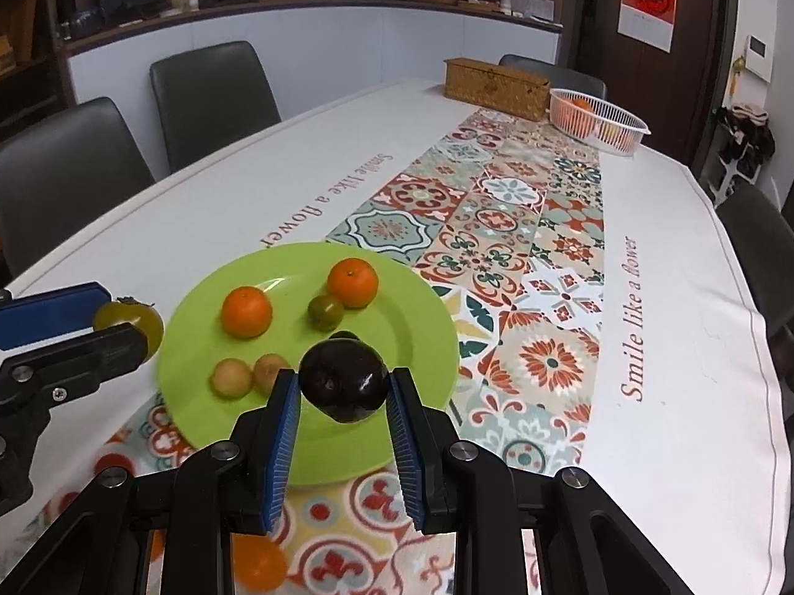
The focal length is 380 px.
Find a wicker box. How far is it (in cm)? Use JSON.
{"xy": [486, 84], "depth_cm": 77.3}
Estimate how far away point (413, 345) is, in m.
0.271
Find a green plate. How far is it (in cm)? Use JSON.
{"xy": [407, 324], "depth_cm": 28.6}
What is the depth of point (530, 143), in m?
0.632
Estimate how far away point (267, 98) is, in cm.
108.2
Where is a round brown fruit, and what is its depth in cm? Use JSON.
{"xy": [230, 379], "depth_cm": 23.5}
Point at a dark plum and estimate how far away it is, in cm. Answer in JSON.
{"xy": [342, 376], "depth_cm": 10.7}
